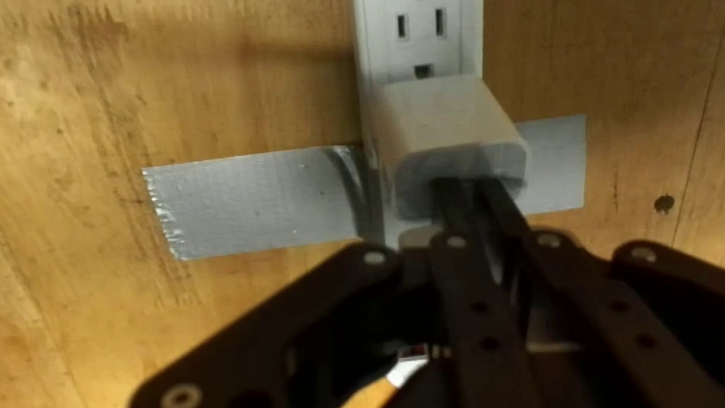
Which of these two is further from the camera: pixel (639, 10), pixel (452, 76)?
=> pixel (639, 10)
Which of these two is further from the camera: the strip seen at (418, 5), pixel (462, 236)?
=> the strip seen at (418, 5)
Which of these two is further from the camera: the adapter seen at (453, 116), pixel (97, 305)?
=> pixel (97, 305)
